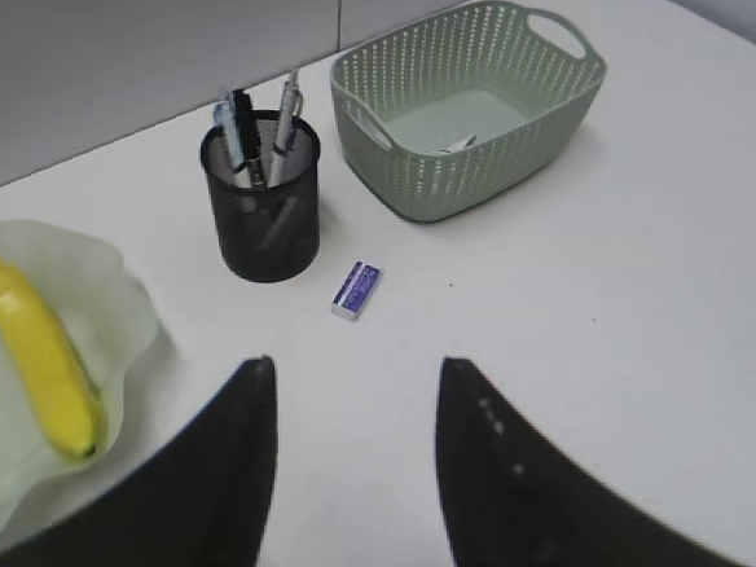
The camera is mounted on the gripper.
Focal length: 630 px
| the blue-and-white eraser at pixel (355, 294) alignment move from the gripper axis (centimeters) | 0.5 right; 13.0 down |
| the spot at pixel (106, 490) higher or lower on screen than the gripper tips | lower |
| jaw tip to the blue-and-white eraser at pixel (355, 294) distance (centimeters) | 33.7 |
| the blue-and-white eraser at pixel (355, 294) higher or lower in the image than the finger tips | higher |
